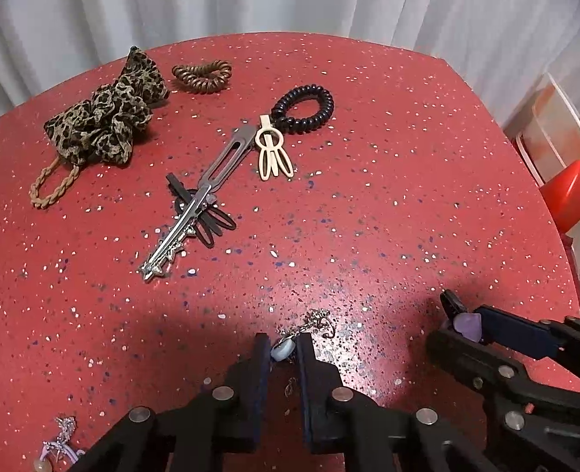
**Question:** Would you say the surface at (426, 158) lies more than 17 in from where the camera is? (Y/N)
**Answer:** N.

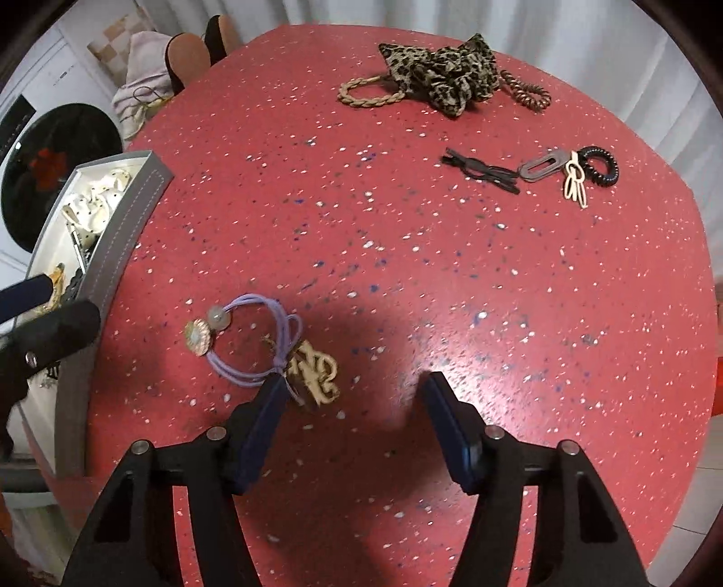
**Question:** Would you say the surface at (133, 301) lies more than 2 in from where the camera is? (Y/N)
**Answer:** Y.

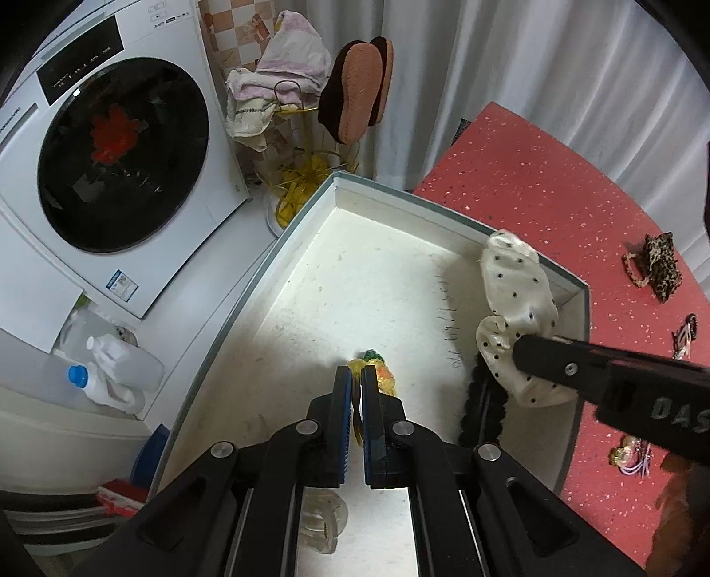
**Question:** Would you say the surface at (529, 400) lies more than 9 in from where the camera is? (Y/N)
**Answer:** N.

